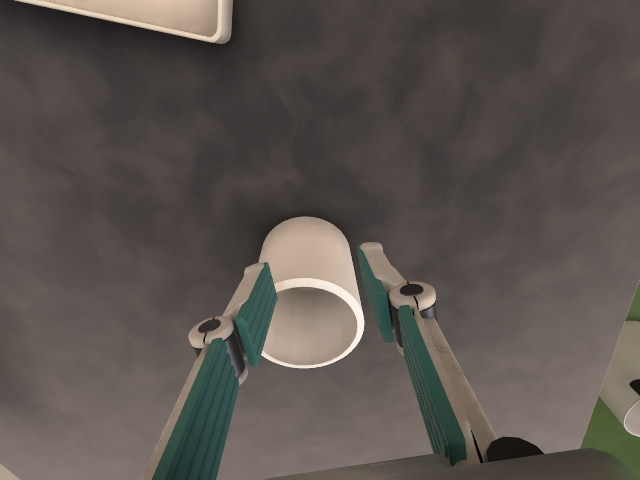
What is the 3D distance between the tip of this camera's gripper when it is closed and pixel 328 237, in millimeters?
119

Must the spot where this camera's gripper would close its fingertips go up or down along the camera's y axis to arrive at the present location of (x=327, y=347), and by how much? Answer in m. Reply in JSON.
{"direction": "down", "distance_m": 0.067}

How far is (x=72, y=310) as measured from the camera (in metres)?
0.37

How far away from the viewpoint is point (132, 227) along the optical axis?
1.046 feet

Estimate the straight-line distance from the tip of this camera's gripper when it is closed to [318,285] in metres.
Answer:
0.06

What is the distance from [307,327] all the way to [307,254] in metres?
0.09

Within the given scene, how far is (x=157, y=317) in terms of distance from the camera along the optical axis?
37.4 cm

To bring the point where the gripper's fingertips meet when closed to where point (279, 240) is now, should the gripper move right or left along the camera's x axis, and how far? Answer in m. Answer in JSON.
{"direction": "left", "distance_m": 0.033}

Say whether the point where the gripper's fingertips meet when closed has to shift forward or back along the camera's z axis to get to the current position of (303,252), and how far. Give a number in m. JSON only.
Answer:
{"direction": "forward", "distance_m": 0.084}

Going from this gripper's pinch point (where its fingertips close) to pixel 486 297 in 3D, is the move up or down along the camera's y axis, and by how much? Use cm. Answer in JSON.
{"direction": "down", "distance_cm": 4.1}

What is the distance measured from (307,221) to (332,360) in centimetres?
12.2

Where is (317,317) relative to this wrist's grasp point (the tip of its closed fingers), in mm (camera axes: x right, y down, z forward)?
(0, 50, 145)

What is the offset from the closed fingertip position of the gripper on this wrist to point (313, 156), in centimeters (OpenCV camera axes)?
(-0.4, -9.8, 11.9)

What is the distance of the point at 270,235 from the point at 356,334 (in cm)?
12.2

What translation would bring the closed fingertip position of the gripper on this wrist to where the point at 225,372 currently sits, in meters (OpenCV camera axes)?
(-0.031, 0.022, -0.055)

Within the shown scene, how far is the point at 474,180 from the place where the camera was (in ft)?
1.00

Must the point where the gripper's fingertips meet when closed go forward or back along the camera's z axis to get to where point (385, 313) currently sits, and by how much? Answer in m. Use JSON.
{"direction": "back", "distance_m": 0.040}

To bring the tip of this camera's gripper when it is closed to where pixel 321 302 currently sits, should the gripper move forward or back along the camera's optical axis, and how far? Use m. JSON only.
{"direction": "forward", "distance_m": 0.163}

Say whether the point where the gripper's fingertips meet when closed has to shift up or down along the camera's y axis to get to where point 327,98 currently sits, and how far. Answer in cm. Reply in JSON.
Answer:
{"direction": "up", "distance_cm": 14.0}

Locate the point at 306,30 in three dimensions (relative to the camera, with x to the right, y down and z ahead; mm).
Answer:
(-10, -156, 244)
